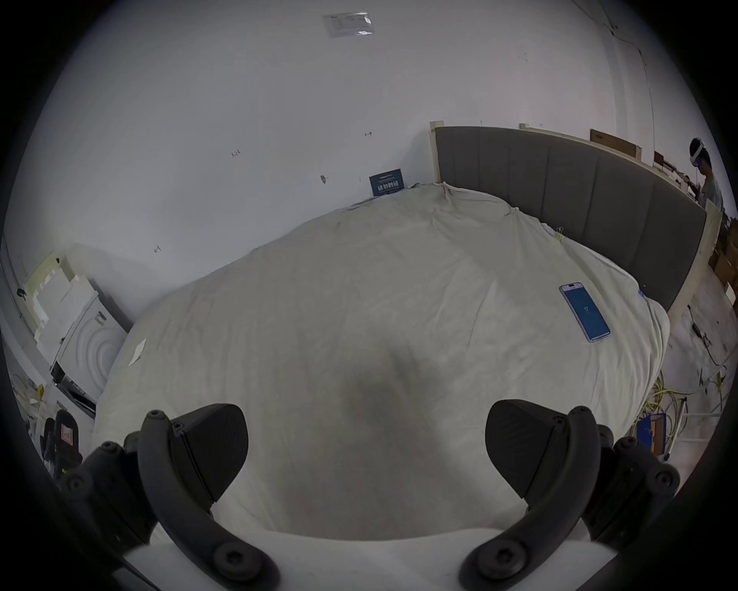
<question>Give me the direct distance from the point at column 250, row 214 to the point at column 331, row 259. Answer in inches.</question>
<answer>23.0 in</answer>
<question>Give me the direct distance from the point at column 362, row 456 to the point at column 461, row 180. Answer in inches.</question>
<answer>40.4 in</answer>
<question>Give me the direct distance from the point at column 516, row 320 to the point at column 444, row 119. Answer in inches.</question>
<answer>44.6 in</answer>
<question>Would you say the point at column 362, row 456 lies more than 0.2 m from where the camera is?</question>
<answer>yep</answer>
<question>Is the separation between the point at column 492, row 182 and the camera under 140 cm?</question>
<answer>yep</answer>
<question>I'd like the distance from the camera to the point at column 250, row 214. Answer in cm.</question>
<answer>90.3 cm</answer>
